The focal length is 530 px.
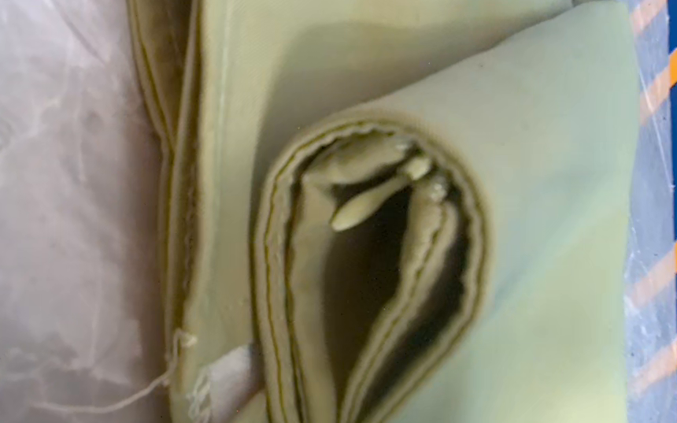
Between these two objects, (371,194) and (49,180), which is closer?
(49,180)

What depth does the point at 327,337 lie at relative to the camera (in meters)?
0.108

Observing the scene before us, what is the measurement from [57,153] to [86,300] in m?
0.023

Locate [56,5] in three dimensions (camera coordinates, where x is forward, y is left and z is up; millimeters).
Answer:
(76, 44, 31)

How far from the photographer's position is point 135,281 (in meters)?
0.087

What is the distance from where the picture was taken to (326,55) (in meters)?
0.113

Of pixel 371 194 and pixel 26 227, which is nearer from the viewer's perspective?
pixel 26 227

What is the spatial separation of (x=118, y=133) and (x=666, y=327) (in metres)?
0.521

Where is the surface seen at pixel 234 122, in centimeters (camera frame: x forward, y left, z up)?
(9.4, 1.9, 1.5)

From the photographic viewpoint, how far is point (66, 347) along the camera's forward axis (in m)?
0.076

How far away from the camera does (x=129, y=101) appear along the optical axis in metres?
0.087

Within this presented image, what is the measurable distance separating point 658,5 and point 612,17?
13.74 inches

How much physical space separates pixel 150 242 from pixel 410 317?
1.95 inches

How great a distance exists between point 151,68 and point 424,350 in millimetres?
71

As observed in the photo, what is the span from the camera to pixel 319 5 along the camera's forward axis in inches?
4.35

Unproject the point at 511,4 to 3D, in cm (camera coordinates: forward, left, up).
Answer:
(17.7, -4.8, 5.7)

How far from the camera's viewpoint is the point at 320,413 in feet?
0.346

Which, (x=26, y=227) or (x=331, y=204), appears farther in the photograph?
(x=331, y=204)

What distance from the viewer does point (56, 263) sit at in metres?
0.075

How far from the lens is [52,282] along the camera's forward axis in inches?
2.91
